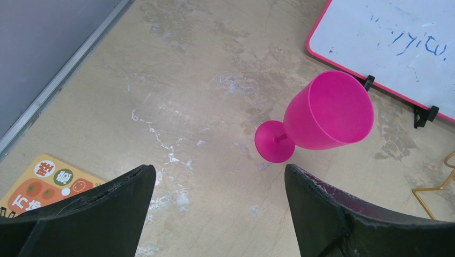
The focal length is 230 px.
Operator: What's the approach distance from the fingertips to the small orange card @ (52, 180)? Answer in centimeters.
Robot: 6.9 centimeters
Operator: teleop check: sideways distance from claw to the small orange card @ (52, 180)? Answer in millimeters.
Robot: Left: 221 millimeters
